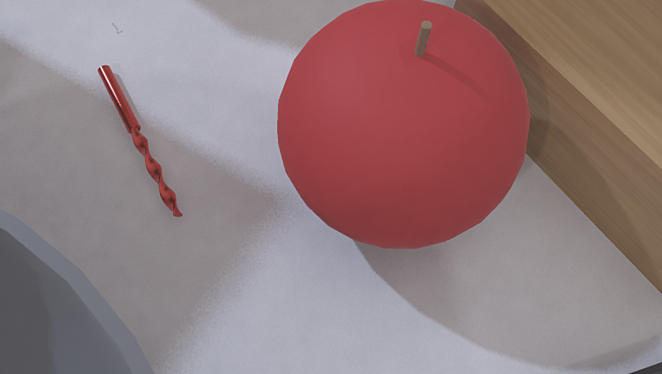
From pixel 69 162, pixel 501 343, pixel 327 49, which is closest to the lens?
pixel 327 49

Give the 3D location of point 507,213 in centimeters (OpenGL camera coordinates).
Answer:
(5.8, -0.9, -20.4)

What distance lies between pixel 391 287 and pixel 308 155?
58mm

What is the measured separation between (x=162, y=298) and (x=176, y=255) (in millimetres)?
14

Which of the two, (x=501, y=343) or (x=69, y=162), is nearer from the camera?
(x=501, y=343)

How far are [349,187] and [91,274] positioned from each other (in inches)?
3.54

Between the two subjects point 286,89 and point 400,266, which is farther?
point 400,266

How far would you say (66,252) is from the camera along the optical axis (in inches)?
7.58

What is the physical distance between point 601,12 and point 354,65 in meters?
0.091

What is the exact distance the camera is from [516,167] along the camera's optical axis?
16.3cm

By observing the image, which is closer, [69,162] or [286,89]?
[286,89]

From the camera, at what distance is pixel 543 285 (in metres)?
0.194

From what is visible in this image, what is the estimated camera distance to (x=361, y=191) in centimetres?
15.2

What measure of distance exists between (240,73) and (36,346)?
117mm

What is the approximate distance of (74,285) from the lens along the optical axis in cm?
11.0

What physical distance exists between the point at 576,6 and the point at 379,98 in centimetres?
8.6

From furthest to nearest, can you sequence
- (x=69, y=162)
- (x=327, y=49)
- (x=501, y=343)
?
(x=69, y=162)
(x=501, y=343)
(x=327, y=49)

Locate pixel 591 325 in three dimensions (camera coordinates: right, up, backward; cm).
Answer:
(7.9, -4.2, -18.9)

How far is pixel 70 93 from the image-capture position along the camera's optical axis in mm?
219

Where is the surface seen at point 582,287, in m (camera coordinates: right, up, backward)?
(0.079, -0.031, -0.194)

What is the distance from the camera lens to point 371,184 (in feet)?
0.492

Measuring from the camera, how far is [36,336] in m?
0.146

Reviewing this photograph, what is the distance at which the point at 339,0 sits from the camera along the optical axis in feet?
0.796
